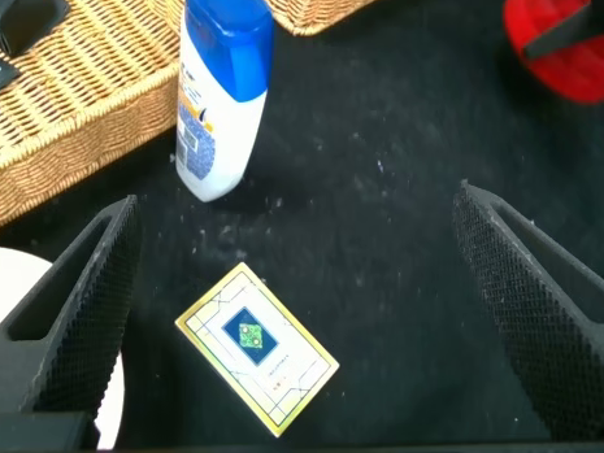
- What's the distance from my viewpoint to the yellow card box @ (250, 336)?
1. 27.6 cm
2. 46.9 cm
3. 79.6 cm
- 1. 27.6 cm
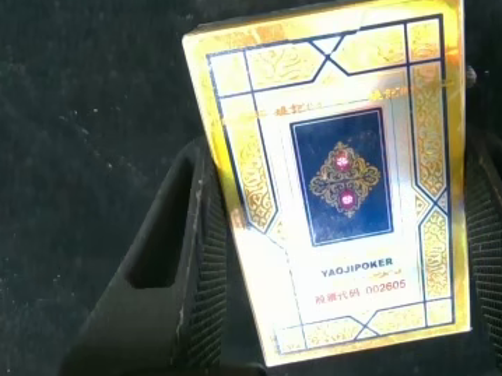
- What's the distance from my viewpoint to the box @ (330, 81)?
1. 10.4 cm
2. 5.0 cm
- 1. 10.4 cm
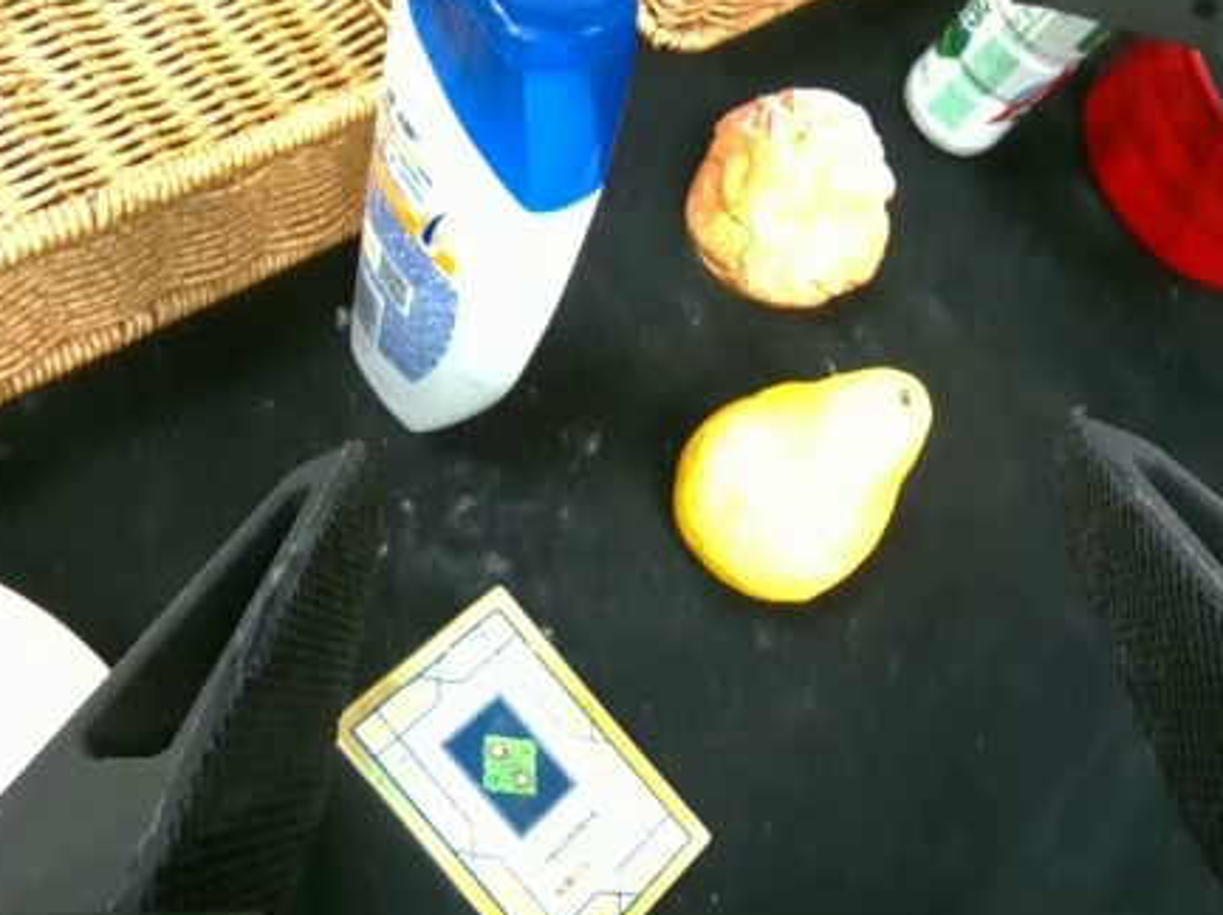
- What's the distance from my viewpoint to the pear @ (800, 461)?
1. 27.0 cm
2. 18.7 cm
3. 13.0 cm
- 1. 27.0 cm
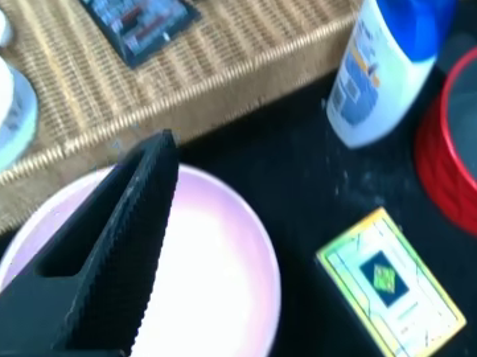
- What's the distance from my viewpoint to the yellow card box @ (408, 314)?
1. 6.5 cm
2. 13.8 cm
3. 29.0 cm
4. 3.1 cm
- 3. 29.0 cm
